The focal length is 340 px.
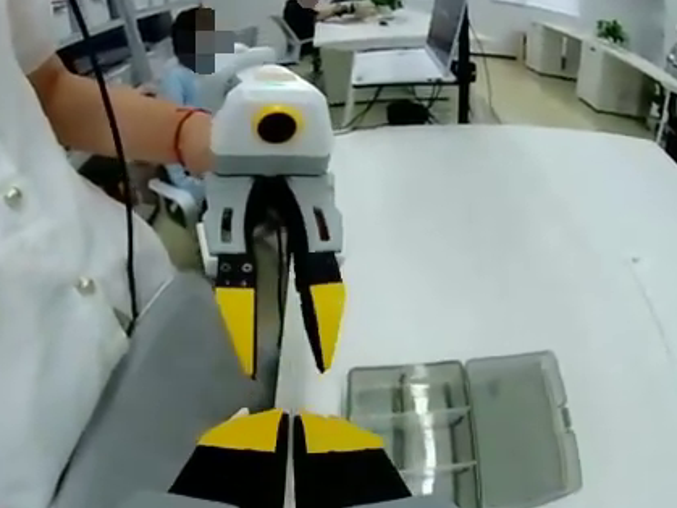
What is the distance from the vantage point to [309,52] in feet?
9.836

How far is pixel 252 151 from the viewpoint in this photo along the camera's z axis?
194 mm

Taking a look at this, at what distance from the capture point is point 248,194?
0.207 meters

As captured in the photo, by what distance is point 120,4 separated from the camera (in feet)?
4.189

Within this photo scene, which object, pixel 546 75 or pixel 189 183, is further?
pixel 546 75

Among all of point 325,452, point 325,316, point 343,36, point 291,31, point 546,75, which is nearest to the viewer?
point 325,452

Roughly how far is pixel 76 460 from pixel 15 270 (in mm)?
146

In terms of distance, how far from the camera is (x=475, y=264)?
45.6 cm

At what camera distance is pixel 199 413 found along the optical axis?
0.281 m

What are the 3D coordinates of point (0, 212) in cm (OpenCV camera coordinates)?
(-18.9, -2.5, 12.1)

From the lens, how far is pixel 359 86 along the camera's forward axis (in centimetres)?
76.1

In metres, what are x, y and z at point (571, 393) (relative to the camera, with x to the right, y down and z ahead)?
(0.276, 0.156, 0.305)

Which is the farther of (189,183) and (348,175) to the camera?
(189,183)

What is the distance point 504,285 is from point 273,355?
1.031 feet

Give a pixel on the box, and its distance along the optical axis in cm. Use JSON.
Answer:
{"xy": [467, 431], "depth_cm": 27.4}

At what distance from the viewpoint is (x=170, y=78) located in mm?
1052

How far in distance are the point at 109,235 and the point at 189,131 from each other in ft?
0.353

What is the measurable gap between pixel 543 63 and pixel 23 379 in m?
5.104
